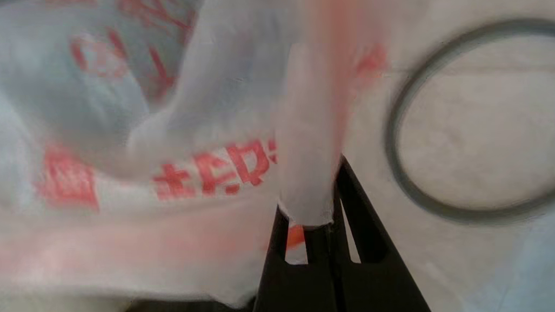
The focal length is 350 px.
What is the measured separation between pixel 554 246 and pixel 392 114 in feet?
0.989

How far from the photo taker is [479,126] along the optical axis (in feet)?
1.319

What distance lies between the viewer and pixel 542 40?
0.348 metres

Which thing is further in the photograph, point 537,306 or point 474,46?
point 537,306

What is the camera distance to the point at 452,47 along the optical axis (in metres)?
0.366

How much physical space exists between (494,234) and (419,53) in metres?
0.274

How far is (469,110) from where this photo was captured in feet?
1.298

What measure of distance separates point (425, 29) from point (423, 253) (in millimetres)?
306

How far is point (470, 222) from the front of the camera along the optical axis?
0.453m

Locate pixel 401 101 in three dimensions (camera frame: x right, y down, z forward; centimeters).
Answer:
(14.5, -6.4, 40.0)

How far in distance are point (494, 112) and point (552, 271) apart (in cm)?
26.7

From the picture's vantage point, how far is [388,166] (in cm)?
42.9

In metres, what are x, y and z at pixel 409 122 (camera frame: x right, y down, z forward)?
(0.159, -0.041, 0.409)

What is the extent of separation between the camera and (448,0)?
34.5 cm

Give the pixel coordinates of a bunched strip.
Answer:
(309, 152)

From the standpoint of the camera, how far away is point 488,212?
1.466ft
